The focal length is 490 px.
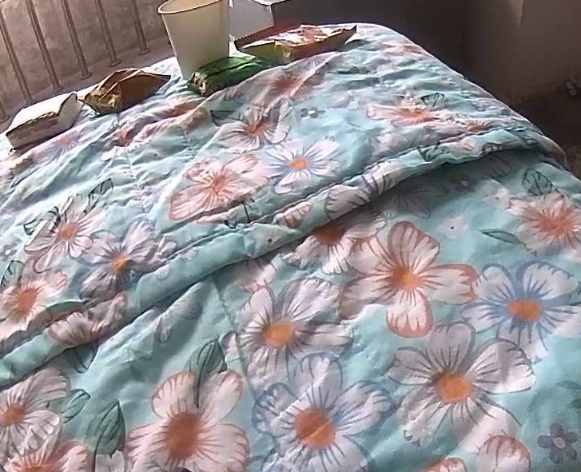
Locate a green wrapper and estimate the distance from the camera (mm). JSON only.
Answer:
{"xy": [222, 71], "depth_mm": 459}

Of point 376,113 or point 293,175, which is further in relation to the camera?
point 376,113

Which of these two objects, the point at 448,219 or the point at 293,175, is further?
the point at 293,175

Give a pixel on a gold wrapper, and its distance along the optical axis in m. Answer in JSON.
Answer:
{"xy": [122, 89], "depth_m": 0.472}

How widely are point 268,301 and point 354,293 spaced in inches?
1.81

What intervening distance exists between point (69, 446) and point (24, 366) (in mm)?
69

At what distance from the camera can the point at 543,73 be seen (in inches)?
52.26

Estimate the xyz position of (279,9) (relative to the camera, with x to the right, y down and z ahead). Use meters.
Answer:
(-0.048, -0.510, 1.028)

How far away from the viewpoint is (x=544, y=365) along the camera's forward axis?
19.4 centimetres

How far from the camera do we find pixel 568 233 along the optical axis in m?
0.259

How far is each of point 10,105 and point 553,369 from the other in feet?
8.153

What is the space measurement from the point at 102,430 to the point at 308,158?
0.706 ft

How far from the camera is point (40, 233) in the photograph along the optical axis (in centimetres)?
33.4

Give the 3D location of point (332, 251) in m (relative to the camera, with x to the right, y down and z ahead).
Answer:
(0.024, 0.009, 0.282)

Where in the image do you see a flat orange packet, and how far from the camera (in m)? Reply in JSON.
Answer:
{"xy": [299, 41], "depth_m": 0.481}

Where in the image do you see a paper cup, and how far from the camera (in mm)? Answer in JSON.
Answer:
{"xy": [195, 30], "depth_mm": 454}

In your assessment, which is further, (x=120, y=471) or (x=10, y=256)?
(x=10, y=256)

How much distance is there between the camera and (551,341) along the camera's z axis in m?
0.204

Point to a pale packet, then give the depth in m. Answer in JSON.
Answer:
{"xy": [43, 118], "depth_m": 0.462}

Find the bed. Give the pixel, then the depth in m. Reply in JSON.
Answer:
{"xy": [317, 324], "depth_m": 0.245}

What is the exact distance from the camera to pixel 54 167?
1.325 feet

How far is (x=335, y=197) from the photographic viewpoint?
300 millimetres

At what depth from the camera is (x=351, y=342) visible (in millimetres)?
233
